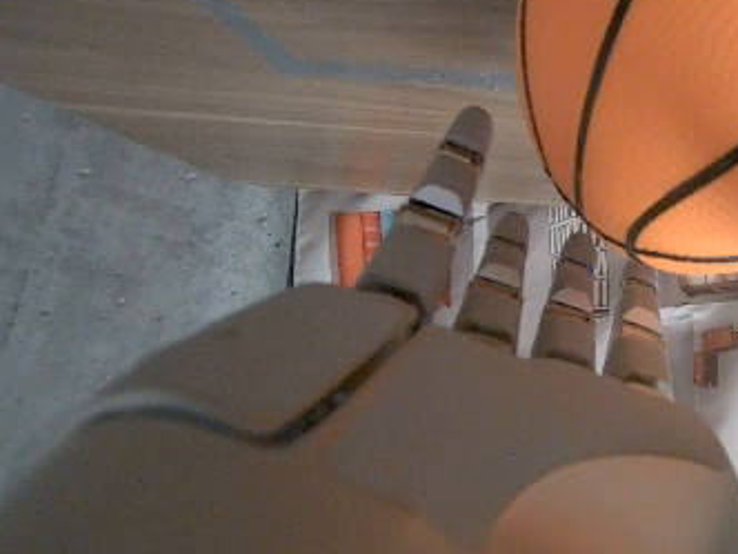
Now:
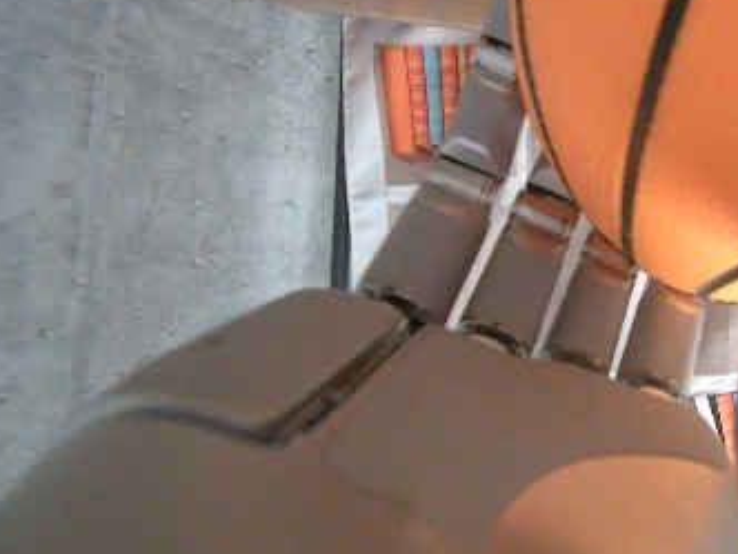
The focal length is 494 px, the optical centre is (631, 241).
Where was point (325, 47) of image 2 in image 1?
[278, 215]
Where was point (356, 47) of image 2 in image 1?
[311, 216]
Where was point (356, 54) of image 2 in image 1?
[311, 222]
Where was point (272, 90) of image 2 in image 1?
[218, 262]
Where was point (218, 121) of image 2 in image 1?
[157, 301]
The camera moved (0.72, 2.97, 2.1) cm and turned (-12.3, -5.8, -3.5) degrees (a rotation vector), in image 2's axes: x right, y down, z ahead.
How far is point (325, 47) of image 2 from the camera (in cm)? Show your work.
In image 1: (278, 215)
Lens distortion: small, but non-square pixels can throw off triangulation
Estimated depth ≈ 59.1 cm
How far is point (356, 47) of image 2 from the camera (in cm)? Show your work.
In image 1: (311, 216)
Lens distortion: small, but non-square pixels can throw off triangulation
Estimated depth ≈ 54.5 cm
